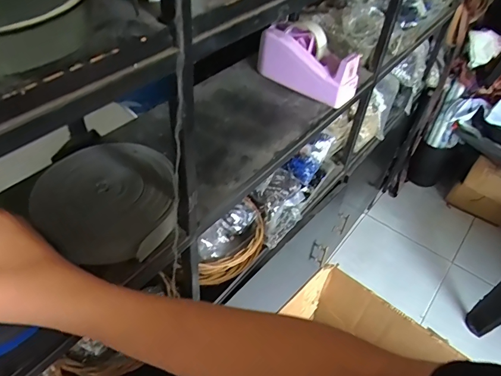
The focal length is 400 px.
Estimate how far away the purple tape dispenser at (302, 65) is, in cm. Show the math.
Edge pixels: (260, 37), (358, 81)
True size ≈ 20.3 cm
Size in pixels = sqrt((358 - 260)^2 + (81 - 37)^2) = 107 px
Distance = focal length * true size / size in pixels = 400 * 20.3 / 107 = 75.9 cm
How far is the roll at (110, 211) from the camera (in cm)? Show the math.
Edge pixels: (28, 203), (172, 203)
True size ≈ 18.6 cm
Size in pixels = 172 - 28 = 144 px
Distance = focal length * true size / size in pixels = 400 * 18.6 / 144 = 51.7 cm
